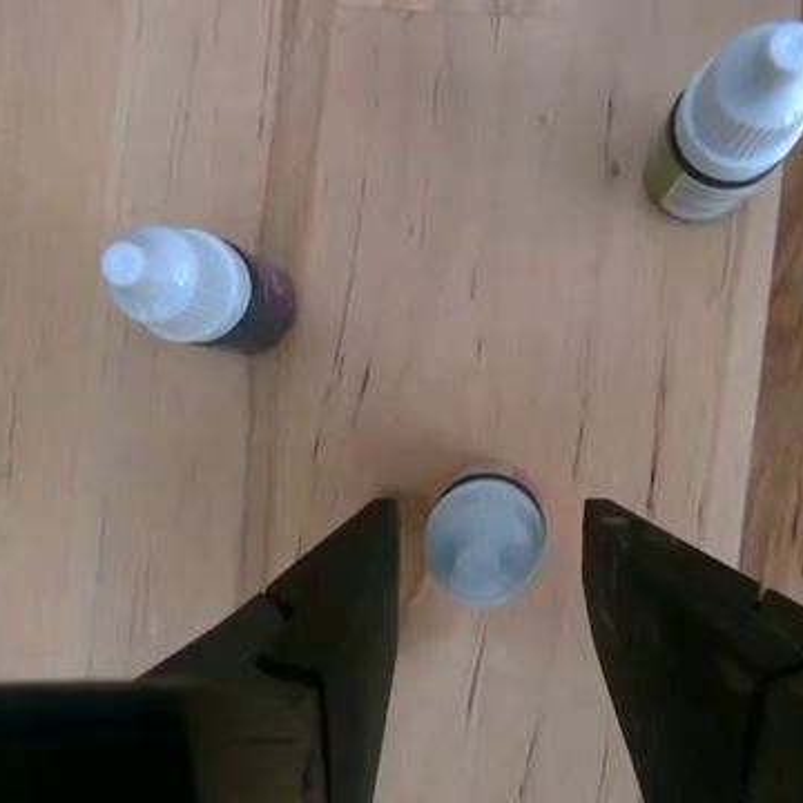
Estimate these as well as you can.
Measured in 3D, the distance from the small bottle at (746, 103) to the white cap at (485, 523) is 7 cm.
